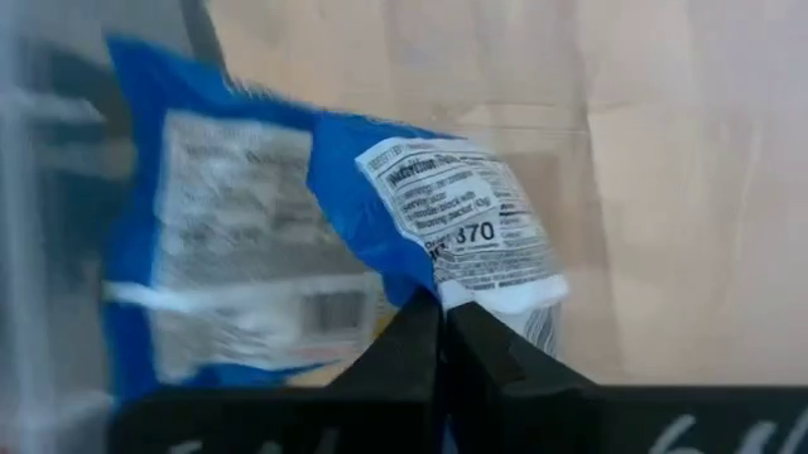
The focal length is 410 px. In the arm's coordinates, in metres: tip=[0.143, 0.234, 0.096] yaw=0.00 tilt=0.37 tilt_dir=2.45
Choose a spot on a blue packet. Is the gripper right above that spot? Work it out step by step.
Blue packet: pixel (417, 240)
Going straight down, the gripper lands at: (482, 238)
Error right in the image ≈ -0.005 m
Error up in the image ≈ 0.017 m
Image right, in the arm's axes = (cos(yaw), sin(yaw)) = (cos(0.00), sin(0.00)) = (1.000, 0.000)
Image up, in the arm's axes = (-sin(yaw), cos(yaw)) = (0.000, 1.000)
Move = error right × image right + error up × image up = -0.005 × (1.000, 0.000) + 0.017 × (0.000, 1.000) = (-0.005, 0.017) m
Target = tip + move = (0.143, 0.234) + (-0.005, 0.017) = (0.138, 0.251) m
Length of the move = √((-0.005)² + 0.017²) = 0.018 m
Lined up (within 0.02 m)? 0.018 < 0.02, so yes
